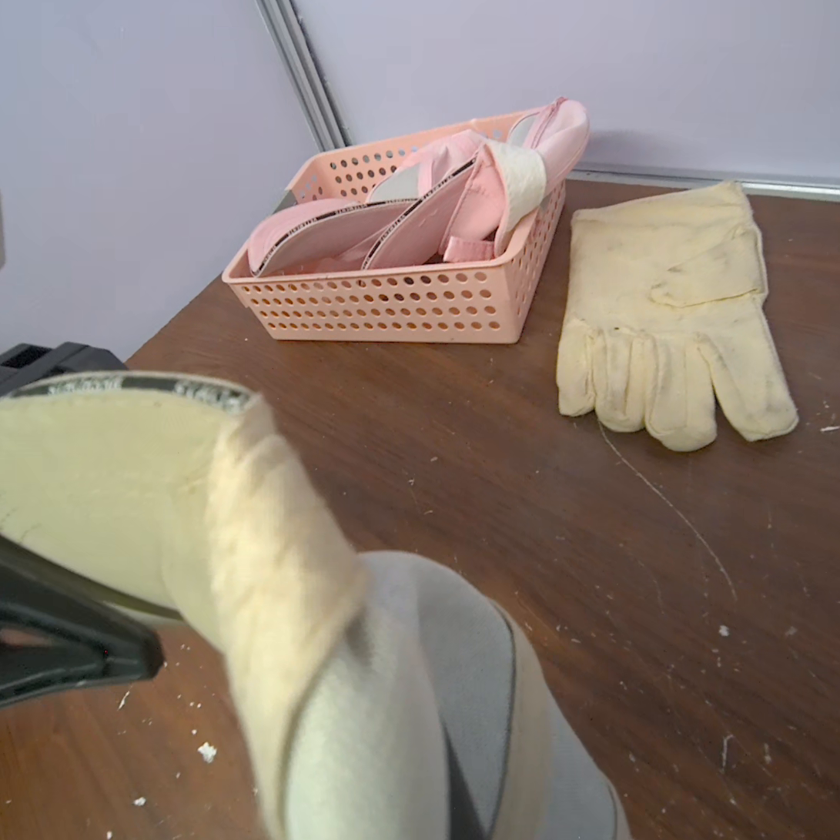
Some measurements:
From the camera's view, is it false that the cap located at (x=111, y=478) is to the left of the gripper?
No.
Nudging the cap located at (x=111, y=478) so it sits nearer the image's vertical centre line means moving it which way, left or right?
Right.
